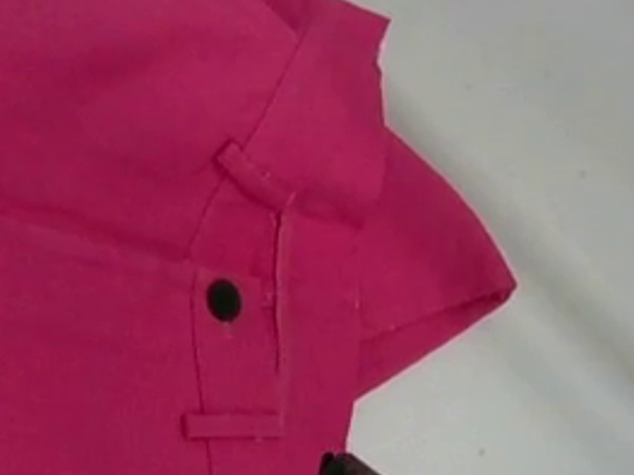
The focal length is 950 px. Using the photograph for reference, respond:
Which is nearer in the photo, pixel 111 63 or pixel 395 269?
pixel 111 63

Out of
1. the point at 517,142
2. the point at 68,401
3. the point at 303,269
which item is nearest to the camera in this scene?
the point at 68,401

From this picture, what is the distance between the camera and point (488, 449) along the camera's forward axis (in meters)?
0.505

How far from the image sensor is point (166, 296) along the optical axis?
0.447 meters

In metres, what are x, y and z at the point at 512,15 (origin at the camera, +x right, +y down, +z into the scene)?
(0.118, -0.135, 0.633)

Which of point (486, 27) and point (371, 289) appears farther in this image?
point (486, 27)

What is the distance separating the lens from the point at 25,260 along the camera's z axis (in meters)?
0.403

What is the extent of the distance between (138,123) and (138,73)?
0.022 m

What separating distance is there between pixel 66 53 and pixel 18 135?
0.141 ft

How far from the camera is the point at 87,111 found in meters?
0.419

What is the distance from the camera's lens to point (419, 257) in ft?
1.725

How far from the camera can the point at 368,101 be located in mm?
511

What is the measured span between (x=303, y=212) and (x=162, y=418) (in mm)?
137

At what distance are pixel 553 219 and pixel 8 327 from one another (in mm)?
326

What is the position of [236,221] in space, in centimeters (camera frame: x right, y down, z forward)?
(-4.1, -0.7, 48.3)

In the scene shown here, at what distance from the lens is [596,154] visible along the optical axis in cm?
61.0

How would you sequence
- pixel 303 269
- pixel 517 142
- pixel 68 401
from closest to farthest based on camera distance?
pixel 68 401, pixel 303 269, pixel 517 142

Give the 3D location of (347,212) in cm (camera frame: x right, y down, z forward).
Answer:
(1.4, -1.2, 50.7)

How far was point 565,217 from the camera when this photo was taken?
58.3 cm

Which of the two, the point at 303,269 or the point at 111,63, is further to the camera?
the point at 303,269

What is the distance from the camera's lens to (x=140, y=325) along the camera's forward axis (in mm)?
435

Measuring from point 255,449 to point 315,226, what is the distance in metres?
0.126

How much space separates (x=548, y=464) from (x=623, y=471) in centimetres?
4.4
